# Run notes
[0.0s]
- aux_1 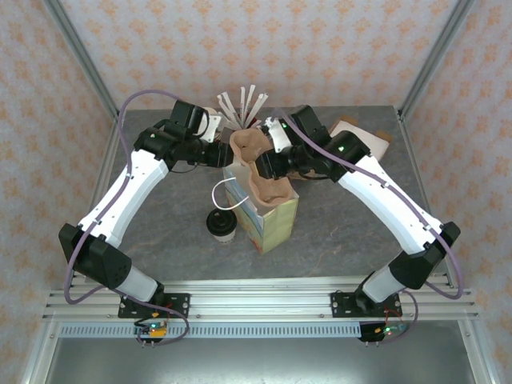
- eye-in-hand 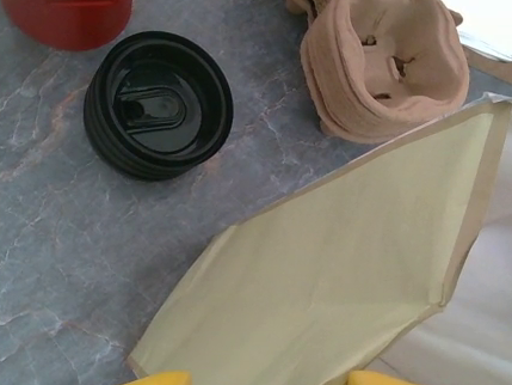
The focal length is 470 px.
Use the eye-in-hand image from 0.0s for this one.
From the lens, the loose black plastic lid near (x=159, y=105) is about 31.5 cm away.
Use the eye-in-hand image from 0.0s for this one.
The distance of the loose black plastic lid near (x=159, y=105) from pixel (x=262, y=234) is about 13.3 cm.
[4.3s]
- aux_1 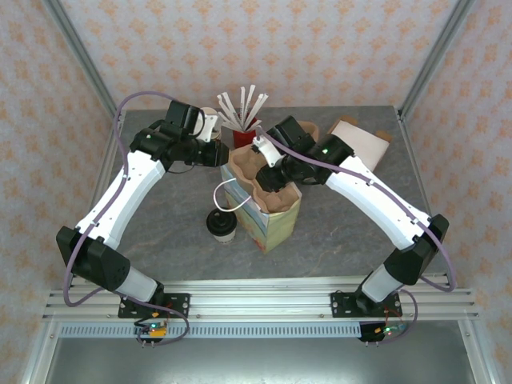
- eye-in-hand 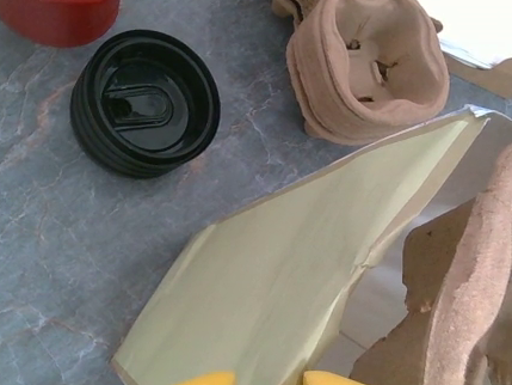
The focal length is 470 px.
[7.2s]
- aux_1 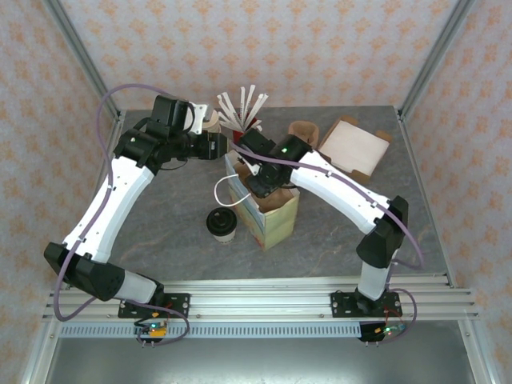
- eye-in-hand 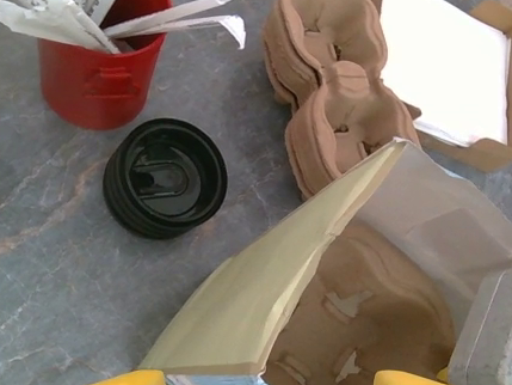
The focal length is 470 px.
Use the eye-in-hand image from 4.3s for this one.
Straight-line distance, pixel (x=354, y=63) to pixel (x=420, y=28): 5.5 cm.
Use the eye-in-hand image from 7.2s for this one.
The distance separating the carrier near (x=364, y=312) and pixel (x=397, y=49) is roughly 38.6 cm.
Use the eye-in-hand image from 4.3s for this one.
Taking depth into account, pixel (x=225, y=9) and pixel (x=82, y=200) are 20.3 cm apart.
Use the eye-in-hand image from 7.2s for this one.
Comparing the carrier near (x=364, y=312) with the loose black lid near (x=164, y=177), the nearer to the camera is the carrier.
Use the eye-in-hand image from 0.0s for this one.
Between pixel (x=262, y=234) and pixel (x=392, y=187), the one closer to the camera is pixel (x=392, y=187).
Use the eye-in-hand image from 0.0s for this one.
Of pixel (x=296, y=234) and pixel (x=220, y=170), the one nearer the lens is pixel (x=296, y=234).
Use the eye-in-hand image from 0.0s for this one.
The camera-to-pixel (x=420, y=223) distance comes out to 11.6 cm.
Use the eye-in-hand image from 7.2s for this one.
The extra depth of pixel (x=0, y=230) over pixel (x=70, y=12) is 12.6 cm.
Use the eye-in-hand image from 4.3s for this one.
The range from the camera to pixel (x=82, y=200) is 33.1 cm.
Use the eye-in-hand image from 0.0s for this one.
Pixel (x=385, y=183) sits 14.3 cm from the camera.
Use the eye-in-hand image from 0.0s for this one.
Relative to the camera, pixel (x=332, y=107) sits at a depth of 33.8 cm.
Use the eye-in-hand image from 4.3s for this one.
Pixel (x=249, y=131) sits 39.2 cm from the camera.
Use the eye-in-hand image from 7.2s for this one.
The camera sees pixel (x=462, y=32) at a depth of 60.0 cm.
